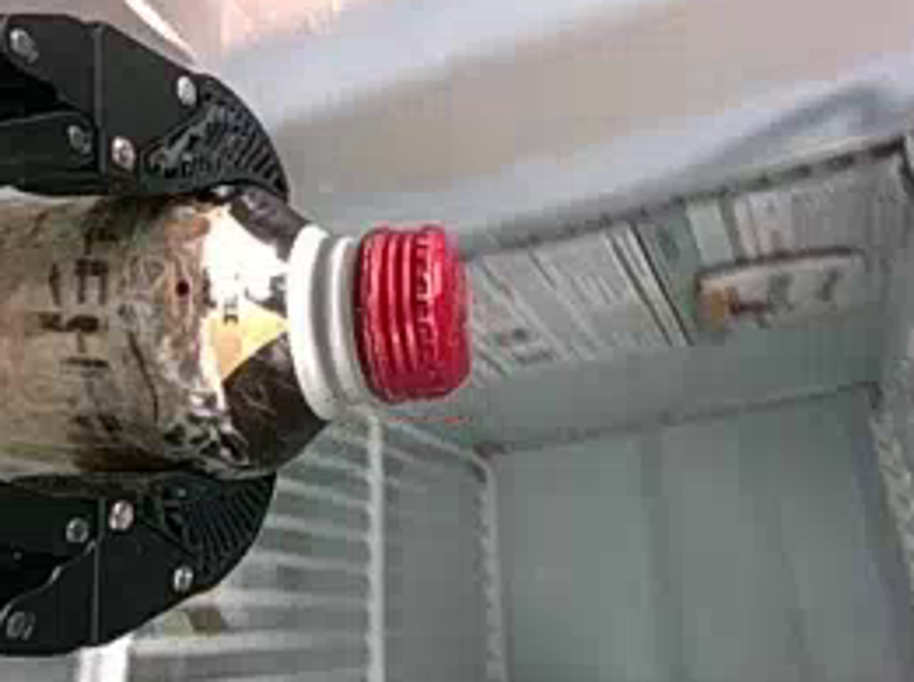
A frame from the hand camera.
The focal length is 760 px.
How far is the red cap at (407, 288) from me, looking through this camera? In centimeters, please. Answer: Approximately 13 centimeters.
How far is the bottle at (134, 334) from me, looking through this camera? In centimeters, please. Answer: Approximately 13 centimeters.
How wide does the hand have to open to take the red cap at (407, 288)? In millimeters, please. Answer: It measures about 19 millimeters.
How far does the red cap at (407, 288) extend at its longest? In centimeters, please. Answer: I'd guess 3 centimeters.
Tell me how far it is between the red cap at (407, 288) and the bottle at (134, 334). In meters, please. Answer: They're about 0.05 meters apart.
